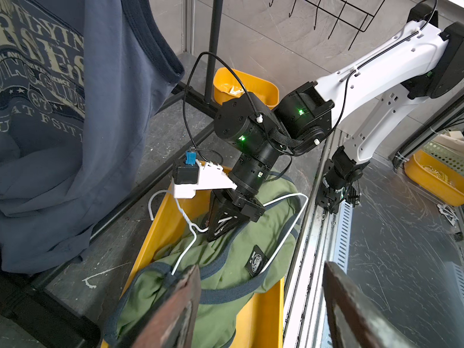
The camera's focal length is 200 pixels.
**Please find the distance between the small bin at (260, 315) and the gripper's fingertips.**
338 mm

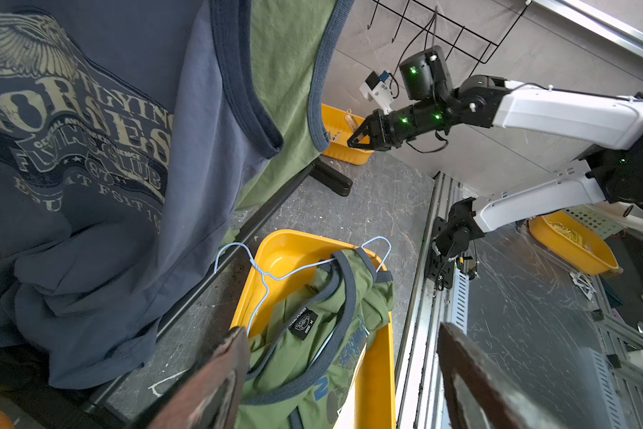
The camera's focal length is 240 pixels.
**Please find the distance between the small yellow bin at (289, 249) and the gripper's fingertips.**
400 mm

